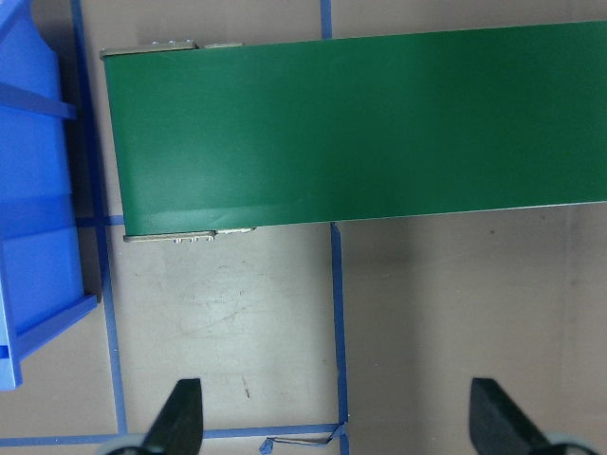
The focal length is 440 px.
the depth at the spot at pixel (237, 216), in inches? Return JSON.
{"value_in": 15.1}
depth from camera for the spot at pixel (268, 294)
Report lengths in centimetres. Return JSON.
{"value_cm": 46.8}
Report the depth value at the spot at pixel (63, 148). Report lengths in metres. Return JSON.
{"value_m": 0.429}
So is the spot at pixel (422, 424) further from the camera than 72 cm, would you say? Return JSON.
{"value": false}
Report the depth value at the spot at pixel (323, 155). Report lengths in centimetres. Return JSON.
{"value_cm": 38.3}
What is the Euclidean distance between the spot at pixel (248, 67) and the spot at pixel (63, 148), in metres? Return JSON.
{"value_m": 0.204}
